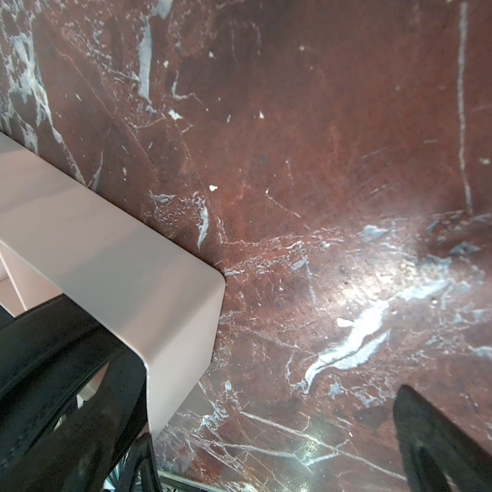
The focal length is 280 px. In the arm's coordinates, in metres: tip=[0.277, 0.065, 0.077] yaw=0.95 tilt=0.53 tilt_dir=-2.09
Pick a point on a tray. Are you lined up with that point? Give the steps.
Tray: at (59, 230)
Where the gripper would land: (322, 284)
Error right in the image ≈ -0.161 m
Error up in the image ≈ 0.007 m
Image right, in the arm's axes = (cos(yaw), sin(yaw)) = (cos(0.95), sin(0.95)) = (0.582, 0.813)
Image up, in the arm's axes = (-sin(yaw), cos(yaw)) = (-0.813, 0.582)
Move = error right × image right + error up × image up = -0.161 × (0.582, 0.813) + 0.007 × (-0.813, 0.582) = (-0.099, -0.127) m
Target = tip + move = (0.277, 0.065) + (-0.099, -0.127) = (0.178, -0.062) m
Length of the move = √((-0.099)² + (-0.127)²) = 0.161 m
Lined up (within 0.02 m)? 0.161 ≥ 0.02, so no
